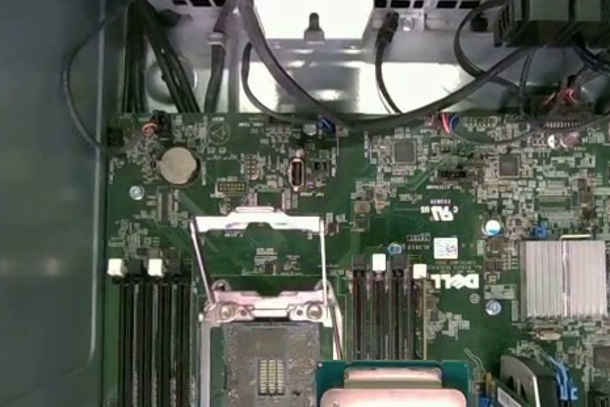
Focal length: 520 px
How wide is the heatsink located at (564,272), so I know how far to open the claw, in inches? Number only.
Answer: 1.8
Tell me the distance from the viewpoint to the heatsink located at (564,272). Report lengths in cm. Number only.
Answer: 28.0
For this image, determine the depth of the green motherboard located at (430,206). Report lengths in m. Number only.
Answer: 0.288
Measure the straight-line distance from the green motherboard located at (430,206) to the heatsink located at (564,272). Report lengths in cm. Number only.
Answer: 8.0
